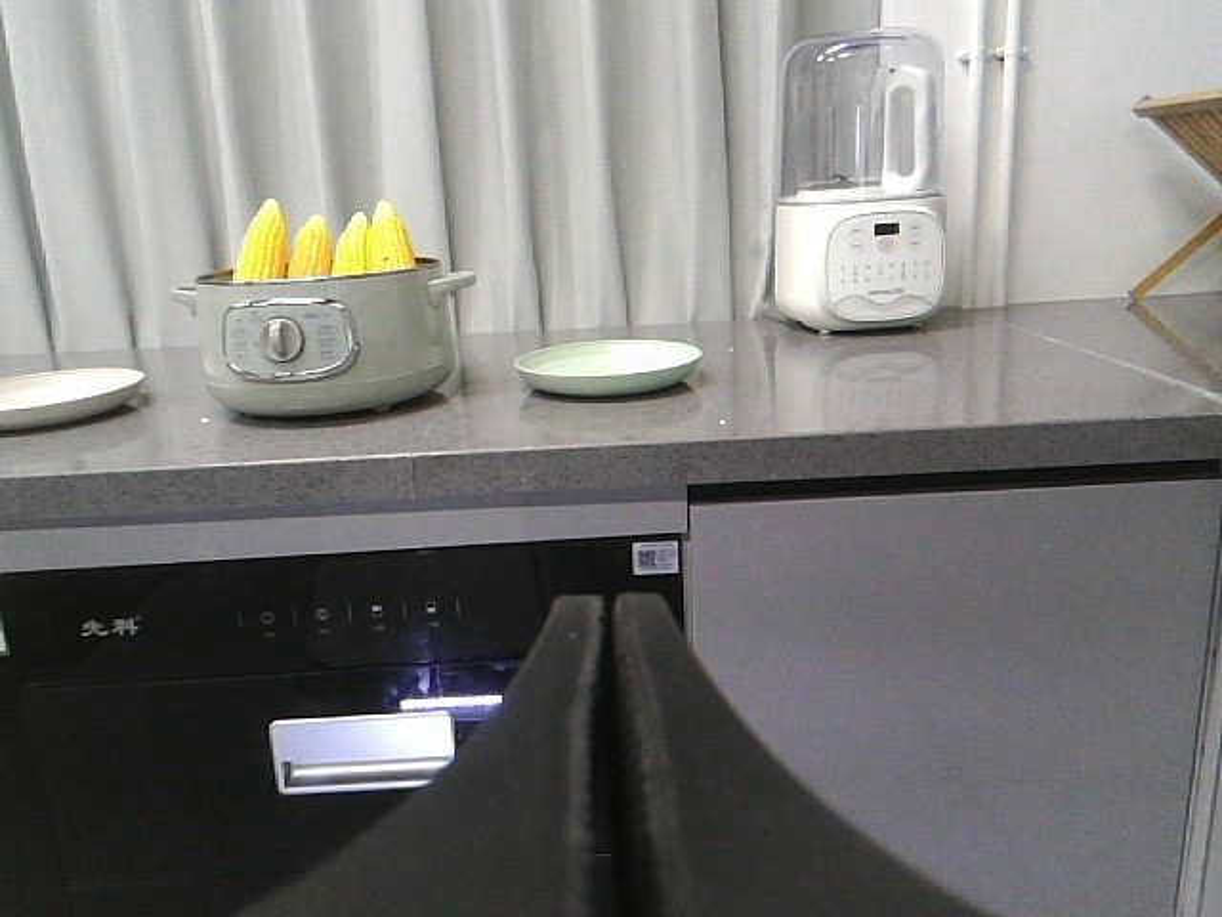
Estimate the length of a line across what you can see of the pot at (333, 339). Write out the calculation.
True span: about 23.3 cm
Edges: (201, 348), (452, 331)
Span in pixels = sqrt((452 - 201)^2 + (348 - 331)^2) = 252 px
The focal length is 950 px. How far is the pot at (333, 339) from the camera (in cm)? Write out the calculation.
Distance = focal length * true span / span in pixels = 950 * 23.3 / 252 = 87.8 cm
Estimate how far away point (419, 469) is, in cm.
77.7
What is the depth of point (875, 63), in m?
1.168
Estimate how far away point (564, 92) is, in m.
1.315
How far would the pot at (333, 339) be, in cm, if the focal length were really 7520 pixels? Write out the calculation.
Distance = focal length * true span / span in pixels = 7520 * 23.3 / 252 = 695.3 cm
